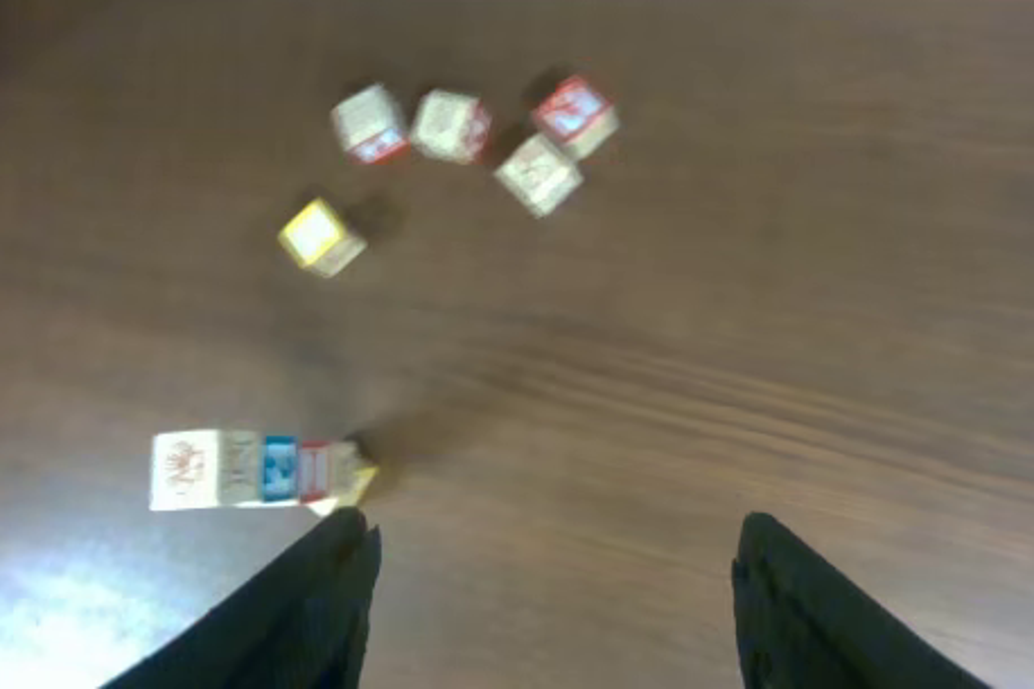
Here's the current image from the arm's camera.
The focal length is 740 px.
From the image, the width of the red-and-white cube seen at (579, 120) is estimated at 0.039 m.
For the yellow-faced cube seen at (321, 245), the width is 0.040 m.
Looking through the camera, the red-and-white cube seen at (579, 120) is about 0.415 m away.
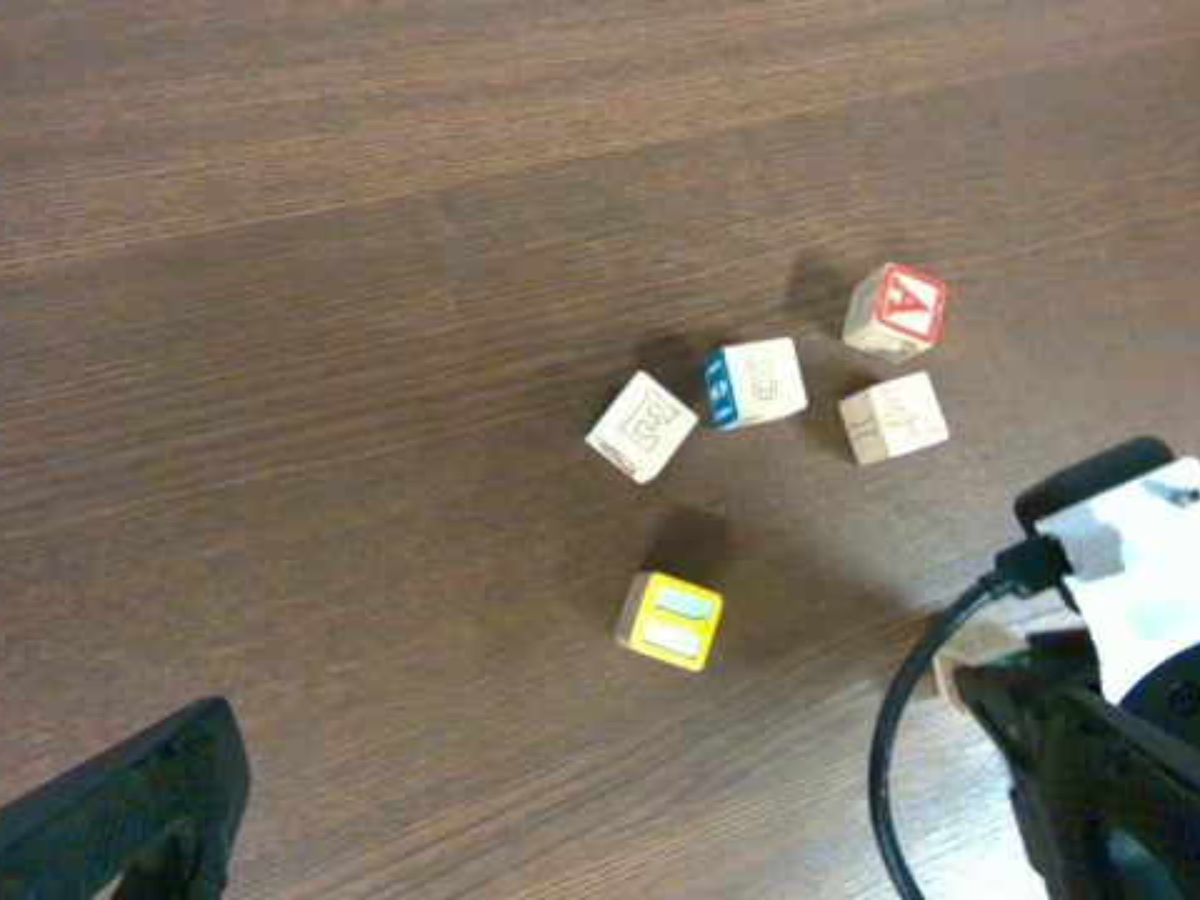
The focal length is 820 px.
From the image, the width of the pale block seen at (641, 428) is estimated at 0.030 m.
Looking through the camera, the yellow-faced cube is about 0.307 m away.
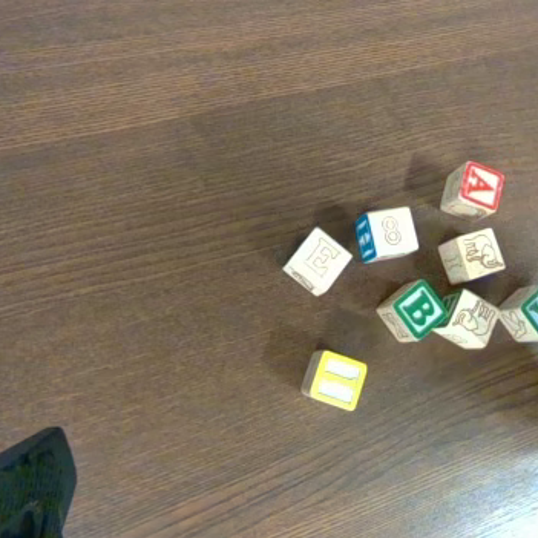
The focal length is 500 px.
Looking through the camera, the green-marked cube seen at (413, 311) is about 0.325 m away.
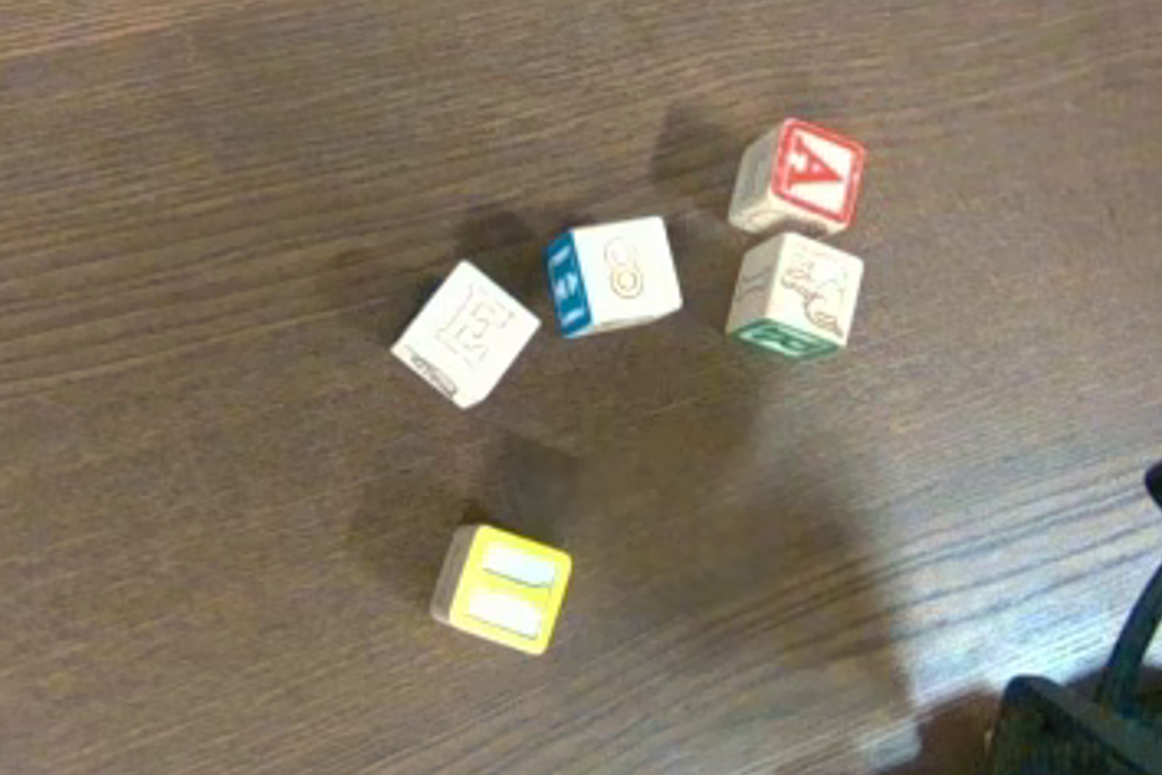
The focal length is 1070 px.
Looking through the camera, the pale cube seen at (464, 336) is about 0.316 m away.
